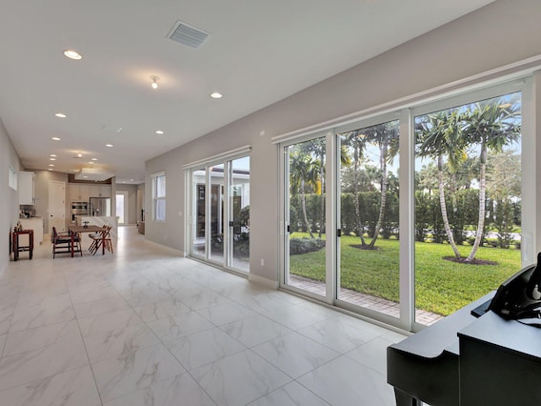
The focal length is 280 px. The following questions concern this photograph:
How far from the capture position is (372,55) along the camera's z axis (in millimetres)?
3082

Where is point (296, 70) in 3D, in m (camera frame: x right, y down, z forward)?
(0.31, -1.59, 3.39)

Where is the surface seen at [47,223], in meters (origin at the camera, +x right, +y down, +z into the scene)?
(-9.80, 0.90, 12.04)

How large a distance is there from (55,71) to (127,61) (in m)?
0.99

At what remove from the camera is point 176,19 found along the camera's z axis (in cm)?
244

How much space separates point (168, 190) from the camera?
26.6ft

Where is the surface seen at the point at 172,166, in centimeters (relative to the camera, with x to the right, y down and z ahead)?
(-273, -102, 779)

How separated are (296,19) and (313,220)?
2391 millimetres

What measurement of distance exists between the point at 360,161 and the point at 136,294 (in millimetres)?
3570

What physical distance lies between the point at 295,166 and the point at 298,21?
206 cm

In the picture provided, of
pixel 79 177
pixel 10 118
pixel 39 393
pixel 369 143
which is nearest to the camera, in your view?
pixel 39 393

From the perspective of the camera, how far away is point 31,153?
834cm

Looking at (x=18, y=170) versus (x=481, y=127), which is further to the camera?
(x=18, y=170)

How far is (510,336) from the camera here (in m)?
1.02

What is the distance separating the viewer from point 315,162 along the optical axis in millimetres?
3984

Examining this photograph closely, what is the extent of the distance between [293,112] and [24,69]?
3396 mm

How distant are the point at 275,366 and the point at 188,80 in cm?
340

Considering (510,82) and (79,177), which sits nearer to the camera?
(510,82)

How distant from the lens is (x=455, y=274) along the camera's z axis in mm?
2683

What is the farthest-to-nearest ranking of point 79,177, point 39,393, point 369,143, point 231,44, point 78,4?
point 79,177 > point 369,143 > point 231,44 > point 78,4 > point 39,393

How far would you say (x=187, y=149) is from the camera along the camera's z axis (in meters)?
7.07

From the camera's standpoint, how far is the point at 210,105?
14.8 feet

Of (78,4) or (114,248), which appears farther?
(114,248)
